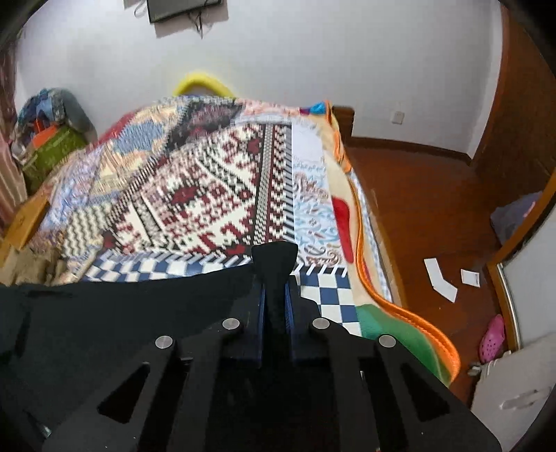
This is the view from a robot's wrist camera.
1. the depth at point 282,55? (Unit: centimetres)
About 91.0 cm
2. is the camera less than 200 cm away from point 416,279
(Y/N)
Y
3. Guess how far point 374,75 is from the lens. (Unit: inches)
About 37.2 in
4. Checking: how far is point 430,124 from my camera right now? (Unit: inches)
About 44.5 in
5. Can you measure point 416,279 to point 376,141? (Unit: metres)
About 1.006 m
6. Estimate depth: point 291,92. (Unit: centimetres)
About 109.9 cm
